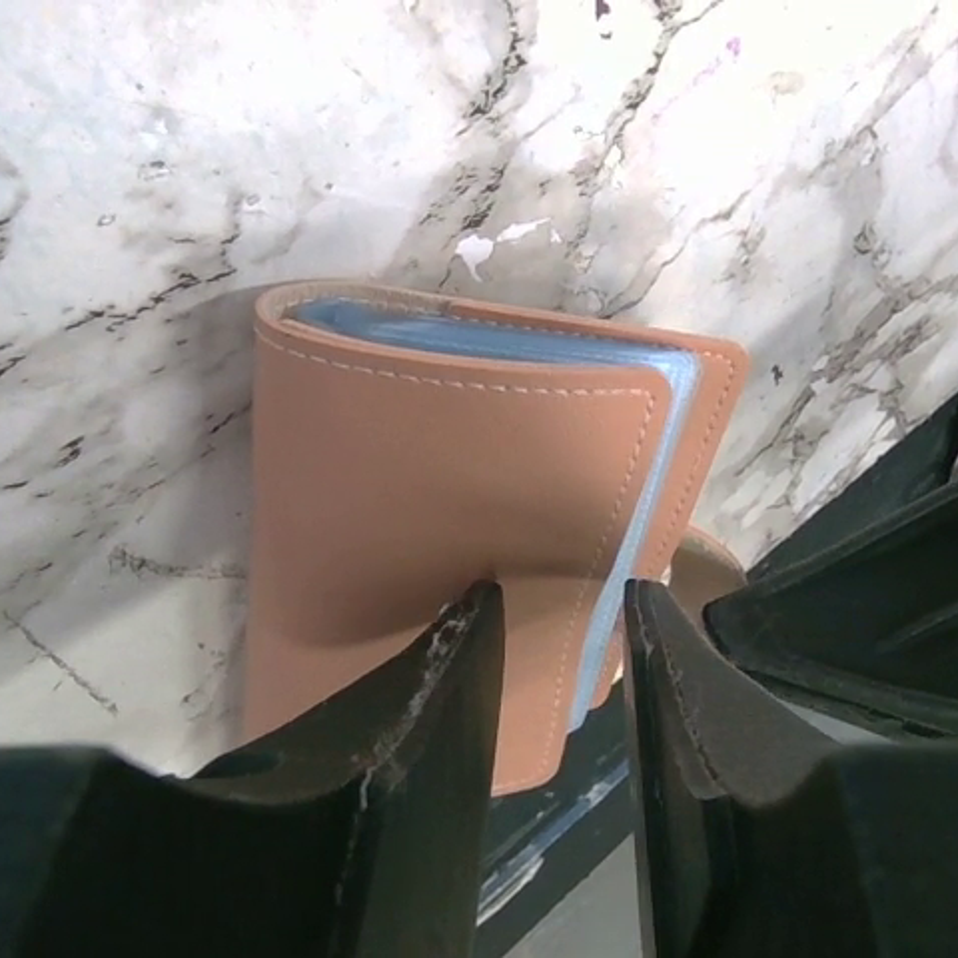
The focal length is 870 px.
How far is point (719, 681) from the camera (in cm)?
9.7
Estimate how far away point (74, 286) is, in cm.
10.9
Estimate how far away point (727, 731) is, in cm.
8.2
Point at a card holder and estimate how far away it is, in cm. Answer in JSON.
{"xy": [468, 424], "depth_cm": 12.3}
